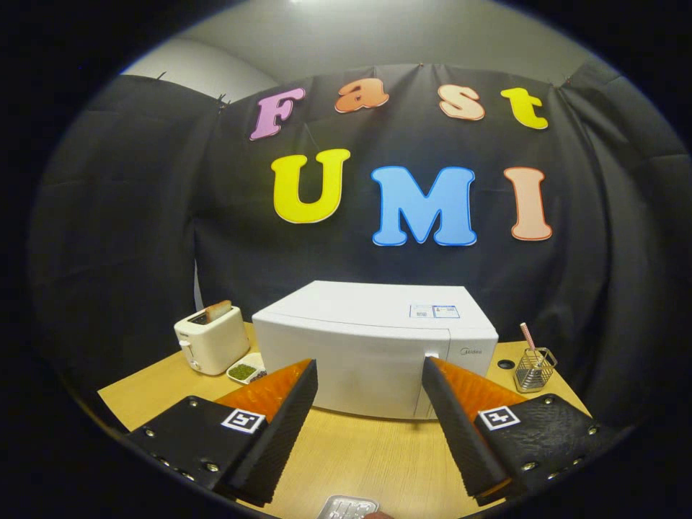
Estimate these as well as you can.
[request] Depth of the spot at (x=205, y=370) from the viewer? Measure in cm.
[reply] 47.3 cm
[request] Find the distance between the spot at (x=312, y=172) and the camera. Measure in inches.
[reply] 32.5 in
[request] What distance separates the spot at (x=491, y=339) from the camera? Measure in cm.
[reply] 25.2 cm
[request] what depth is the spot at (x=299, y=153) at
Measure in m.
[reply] 0.846 m
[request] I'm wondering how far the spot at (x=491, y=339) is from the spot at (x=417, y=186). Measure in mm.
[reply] 610 mm
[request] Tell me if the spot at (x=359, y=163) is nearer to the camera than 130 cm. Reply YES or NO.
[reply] YES
